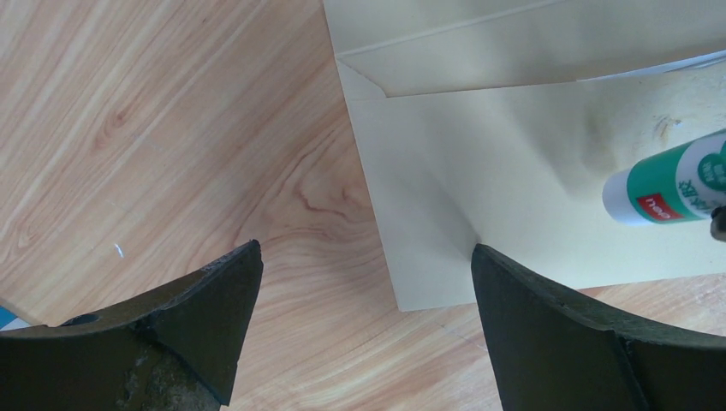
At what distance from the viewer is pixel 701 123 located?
0.122 metres

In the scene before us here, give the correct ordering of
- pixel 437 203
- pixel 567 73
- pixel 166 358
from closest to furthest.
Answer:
pixel 166 358 < pixel 567 73 < pixel 437 203

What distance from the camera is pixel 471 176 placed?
138 mm

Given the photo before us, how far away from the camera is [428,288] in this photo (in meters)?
0.161

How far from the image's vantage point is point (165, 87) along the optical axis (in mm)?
137

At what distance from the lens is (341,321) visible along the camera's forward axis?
0.174 meters

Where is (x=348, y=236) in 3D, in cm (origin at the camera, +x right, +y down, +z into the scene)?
(-0.9, 1.2, 15.5)

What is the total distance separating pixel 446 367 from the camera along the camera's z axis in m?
0.180

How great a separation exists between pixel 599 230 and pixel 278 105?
0.429 ft

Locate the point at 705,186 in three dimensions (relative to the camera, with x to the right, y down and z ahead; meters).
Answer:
(0.072, -0.005, 0.079)

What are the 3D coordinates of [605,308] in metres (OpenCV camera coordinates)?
(0.055, 0.023, 0.086)

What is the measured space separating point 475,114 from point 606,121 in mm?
44

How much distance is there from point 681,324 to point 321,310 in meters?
0.156

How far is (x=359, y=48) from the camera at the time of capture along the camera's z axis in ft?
0.410

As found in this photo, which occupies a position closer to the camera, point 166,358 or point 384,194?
point 166,358

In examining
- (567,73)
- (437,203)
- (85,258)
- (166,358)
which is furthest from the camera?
(85,258)

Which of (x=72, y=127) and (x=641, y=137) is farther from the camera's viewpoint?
(x=72, y=127)

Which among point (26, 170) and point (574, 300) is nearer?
point (574, 300)

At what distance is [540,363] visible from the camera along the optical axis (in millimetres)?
91

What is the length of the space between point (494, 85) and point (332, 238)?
8.5 centimetres

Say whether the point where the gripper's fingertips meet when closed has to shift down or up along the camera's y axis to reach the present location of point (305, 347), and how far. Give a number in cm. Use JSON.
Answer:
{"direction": "down", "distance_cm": 5.1}

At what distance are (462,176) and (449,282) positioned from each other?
1.87 inches

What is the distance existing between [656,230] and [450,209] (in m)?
0.078

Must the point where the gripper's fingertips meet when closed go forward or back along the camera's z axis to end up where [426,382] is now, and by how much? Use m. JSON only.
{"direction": "forward", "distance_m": 0.035}

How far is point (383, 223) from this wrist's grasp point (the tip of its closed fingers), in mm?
14

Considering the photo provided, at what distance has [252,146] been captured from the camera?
0.143 meters

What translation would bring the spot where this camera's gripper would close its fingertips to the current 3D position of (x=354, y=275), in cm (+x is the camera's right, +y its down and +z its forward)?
(-0.5, 1.2, 1.3)
